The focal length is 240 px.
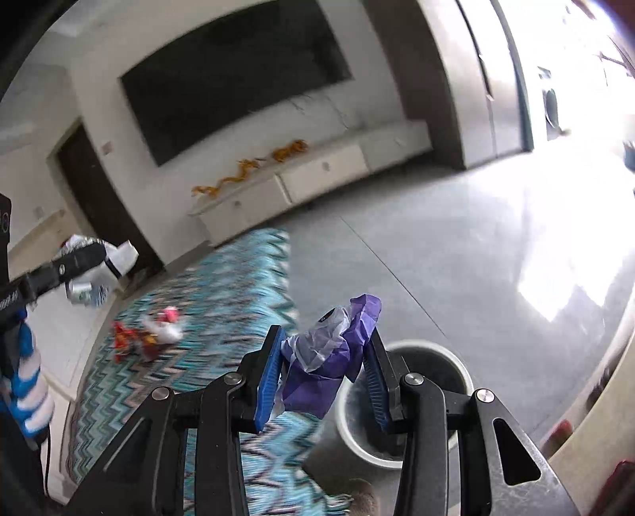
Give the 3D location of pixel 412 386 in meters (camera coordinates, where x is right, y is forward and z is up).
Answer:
(0.030, 0.073, -0.040)

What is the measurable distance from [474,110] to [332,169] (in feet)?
3.68

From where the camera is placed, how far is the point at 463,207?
1150mm

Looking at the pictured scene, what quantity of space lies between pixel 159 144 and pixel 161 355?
1628 millimetres

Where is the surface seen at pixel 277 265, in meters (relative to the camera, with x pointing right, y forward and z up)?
(-0.087, 0.459, 0.008)

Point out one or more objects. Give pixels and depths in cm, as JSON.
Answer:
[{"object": "dark television", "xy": [234, 83], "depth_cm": 121.8}, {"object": "purple wrapper", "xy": [331, 357], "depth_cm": 9.9}, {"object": "white cabinet", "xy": [318, 174], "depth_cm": 153.5}, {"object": "zigzag rug", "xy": [222, 285], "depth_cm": 42.6}, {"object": "white trash bin", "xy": [433, 357], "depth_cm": 41.8}]

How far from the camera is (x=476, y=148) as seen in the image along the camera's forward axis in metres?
1.33

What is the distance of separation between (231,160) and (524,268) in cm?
182.2

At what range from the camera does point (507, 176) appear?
1.23 m

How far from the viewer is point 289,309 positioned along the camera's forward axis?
404 millimetres

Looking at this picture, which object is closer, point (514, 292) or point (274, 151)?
point (514, 292)

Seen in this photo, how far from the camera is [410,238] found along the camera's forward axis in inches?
43.66

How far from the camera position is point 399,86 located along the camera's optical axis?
1501 mm

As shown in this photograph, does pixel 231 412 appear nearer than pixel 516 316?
Yes

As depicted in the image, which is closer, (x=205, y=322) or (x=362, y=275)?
(x=205, y=322)

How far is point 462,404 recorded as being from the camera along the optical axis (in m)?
0.07

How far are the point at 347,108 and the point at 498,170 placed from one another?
1214 mm

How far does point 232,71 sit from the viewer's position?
3.809 ft
